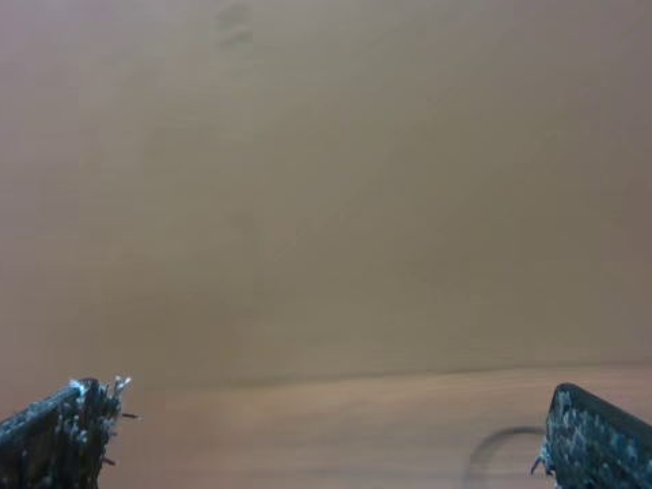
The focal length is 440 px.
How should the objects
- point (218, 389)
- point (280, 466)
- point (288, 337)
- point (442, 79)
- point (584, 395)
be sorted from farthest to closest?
point (218, 389) > point (288, 337) > point (280, 466) > point (442, 79) > point (584, 395)

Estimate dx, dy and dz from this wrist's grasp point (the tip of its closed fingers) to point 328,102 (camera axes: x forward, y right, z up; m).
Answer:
(0.427, 0.001, 0.203)

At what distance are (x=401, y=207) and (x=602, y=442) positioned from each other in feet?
1.644

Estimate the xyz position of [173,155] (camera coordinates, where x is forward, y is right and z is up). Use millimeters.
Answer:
(585, -202, 118)

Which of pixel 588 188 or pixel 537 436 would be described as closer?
pixel 588 188

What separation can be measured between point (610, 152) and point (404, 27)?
0.276m

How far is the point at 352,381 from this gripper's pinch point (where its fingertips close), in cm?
64.3

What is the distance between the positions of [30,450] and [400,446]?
0.588 m

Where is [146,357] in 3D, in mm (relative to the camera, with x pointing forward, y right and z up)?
(770, -312, -197)

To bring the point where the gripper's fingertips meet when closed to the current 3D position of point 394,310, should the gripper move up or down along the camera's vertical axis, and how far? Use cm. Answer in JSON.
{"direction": "down", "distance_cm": 6.2}

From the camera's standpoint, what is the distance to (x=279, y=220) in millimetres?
606

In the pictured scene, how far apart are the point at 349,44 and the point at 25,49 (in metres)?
0.407

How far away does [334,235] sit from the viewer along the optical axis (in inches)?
23.73

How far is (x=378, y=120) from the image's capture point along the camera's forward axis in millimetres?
522

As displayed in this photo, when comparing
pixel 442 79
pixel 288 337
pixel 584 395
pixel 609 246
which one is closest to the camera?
pixel 584 395

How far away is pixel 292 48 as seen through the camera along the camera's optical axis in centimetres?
49.9

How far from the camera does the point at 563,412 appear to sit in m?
0.089

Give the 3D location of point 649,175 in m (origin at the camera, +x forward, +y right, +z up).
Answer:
(0.500, 0.378, 0.080)

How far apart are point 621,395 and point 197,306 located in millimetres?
624

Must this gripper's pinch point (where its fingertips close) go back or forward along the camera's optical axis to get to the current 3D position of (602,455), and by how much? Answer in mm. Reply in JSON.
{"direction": "back", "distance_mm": 18}

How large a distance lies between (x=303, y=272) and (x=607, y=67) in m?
0.442

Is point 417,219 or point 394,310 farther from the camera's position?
point 394,310

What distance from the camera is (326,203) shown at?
58.3cm

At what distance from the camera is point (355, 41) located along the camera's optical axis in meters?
0.485

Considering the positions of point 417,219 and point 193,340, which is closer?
point 417,219

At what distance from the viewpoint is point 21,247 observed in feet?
2.302

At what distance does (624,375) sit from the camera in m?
0.613
